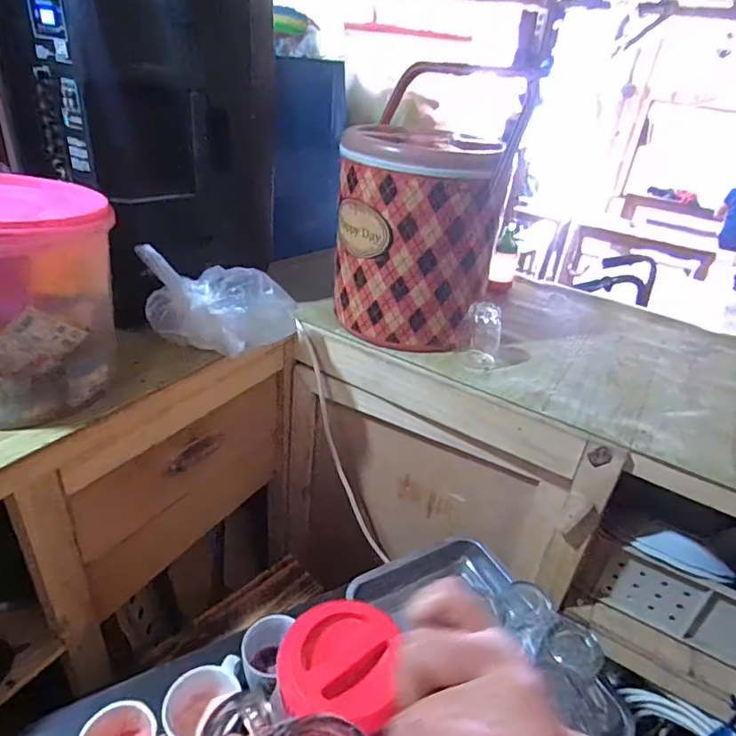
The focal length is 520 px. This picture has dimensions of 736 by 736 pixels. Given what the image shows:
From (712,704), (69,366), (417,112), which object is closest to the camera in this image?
(69,366)

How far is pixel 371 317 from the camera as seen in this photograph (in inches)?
34.22

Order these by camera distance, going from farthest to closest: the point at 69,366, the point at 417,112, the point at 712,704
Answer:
the point at 417,112 > the point at 712,704 > the point at 69,366

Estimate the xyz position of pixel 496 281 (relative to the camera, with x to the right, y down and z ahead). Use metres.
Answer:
(0.298, -0.201, 1.207)

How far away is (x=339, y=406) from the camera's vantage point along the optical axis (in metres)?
0.99

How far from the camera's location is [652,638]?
0.84 meters

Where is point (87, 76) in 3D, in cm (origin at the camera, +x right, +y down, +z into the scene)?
(-37.4, -38.9, 69.3)

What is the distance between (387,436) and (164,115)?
0.63 meters

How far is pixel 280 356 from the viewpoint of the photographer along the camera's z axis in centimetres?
96.4

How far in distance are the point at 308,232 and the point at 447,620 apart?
1.19m

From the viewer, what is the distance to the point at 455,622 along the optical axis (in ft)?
0.74

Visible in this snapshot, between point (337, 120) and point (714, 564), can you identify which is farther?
point (337, 120)

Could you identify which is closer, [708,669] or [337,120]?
[708,669]

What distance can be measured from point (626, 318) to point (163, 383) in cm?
91.2

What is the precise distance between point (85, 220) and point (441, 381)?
1.750 ft

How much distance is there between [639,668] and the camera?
84.2 cm

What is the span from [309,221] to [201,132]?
1.771ft

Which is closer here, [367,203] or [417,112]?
[367,203]

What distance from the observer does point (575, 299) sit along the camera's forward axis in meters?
1.16

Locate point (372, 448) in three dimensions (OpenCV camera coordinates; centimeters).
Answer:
(0.8, 15.5, 100.2)

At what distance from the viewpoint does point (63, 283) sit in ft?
1.96

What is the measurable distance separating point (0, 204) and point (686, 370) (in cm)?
108.0

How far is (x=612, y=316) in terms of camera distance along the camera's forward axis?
42.85 inches
